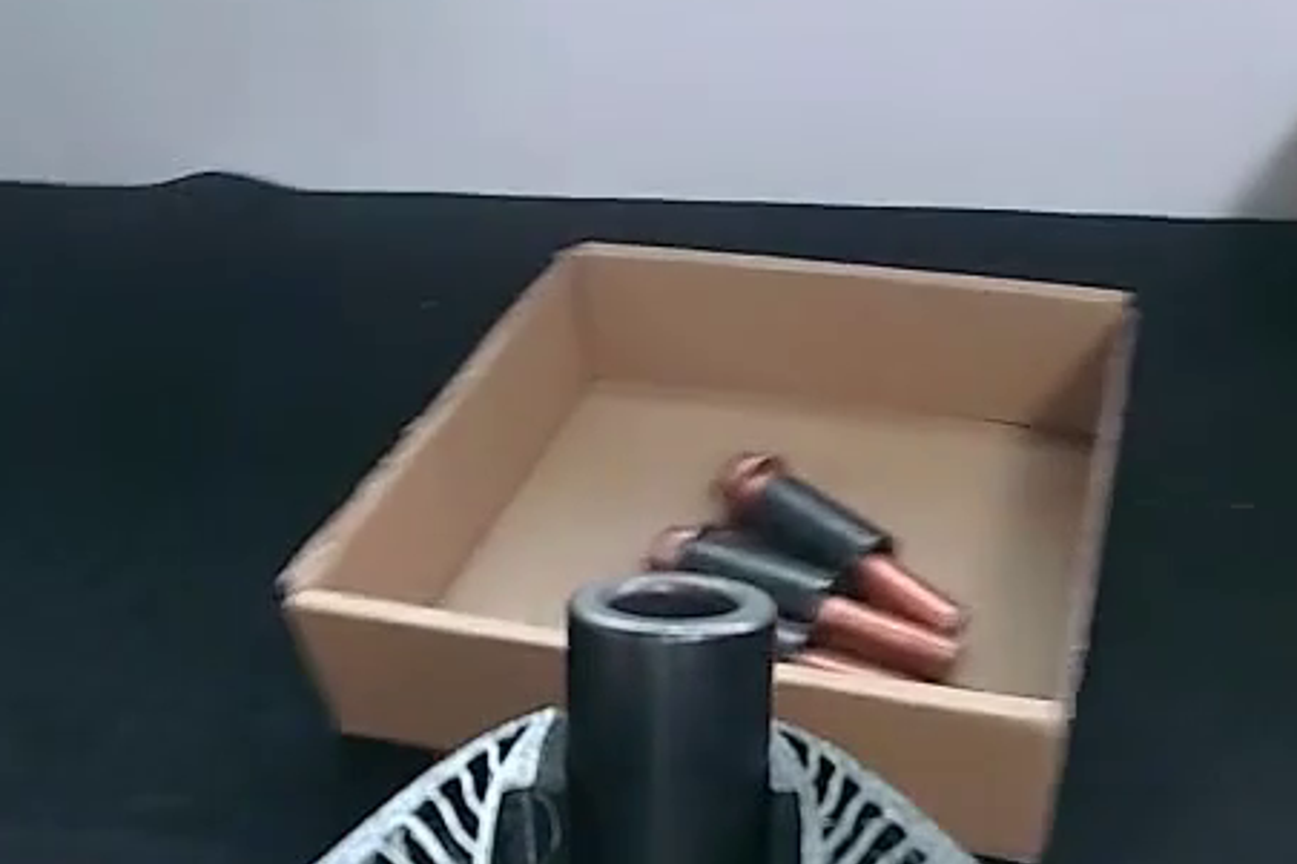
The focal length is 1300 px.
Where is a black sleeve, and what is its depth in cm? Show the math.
Position in the image: (672, 785)
Opposite edges: (565, 786), (766, 791)
Size in pixels = √((766 - 565)² + (791 - 786)²) = 201 px
Real size ≈ 1.8 cm
Depth = focal length × real size / size in pixels = 1300 × 1.8 / 201 = 11.6 cm
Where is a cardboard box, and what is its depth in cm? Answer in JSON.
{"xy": [380, 558], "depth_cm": 31.5}
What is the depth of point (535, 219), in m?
0.52
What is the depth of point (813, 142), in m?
0.50
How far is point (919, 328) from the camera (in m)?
0.37
